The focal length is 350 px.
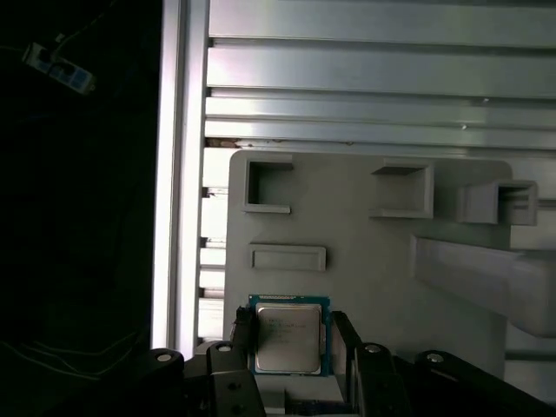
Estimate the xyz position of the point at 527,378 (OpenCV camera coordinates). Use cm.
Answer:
(19.7, 12.8, 26.7)

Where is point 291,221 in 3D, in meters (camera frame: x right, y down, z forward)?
(0.012, 0.005, 0.264)

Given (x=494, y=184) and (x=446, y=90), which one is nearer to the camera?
(x=494, y=184)

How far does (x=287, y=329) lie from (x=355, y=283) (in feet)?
0.397

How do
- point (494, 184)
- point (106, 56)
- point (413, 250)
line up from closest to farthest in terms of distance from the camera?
point (494, 184)
point (413, 250)
point (106, 56)

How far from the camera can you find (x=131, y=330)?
1116 mm

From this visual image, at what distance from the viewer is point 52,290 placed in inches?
44.11

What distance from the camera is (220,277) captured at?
0.273 m

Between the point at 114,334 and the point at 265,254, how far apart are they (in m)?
1.071

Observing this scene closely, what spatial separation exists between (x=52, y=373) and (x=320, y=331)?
51.93 inches

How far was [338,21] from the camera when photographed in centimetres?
27.0

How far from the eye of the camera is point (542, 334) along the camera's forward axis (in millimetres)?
125

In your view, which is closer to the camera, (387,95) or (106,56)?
(387,95)

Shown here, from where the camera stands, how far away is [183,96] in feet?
0.903

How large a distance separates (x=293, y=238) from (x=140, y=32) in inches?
45.14

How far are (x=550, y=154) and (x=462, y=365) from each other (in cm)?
24.8

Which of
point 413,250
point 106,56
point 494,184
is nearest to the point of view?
point 494,184

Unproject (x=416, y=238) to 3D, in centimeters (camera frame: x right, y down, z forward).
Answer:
(10.6, 1.8, 25.8)

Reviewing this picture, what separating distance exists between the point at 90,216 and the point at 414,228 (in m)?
1.108

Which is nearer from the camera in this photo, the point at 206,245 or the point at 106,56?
the point at 206,245

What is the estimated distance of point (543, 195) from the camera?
0.267 m

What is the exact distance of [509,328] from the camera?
267 mm

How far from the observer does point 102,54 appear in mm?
1113
